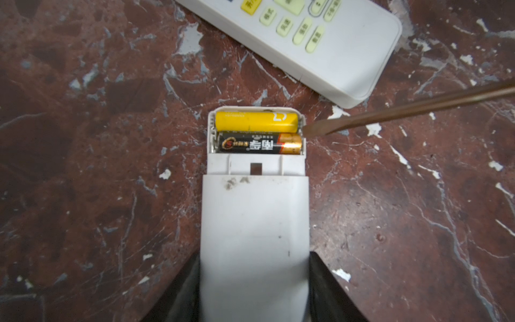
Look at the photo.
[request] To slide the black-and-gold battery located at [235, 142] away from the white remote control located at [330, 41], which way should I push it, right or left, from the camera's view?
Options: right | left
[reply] left
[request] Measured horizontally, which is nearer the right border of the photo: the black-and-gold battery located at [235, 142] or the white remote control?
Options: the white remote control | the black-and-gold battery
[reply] the white remote control
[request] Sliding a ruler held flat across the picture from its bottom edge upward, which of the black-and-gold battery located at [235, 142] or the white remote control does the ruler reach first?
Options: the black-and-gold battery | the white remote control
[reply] the black-and-gold battery
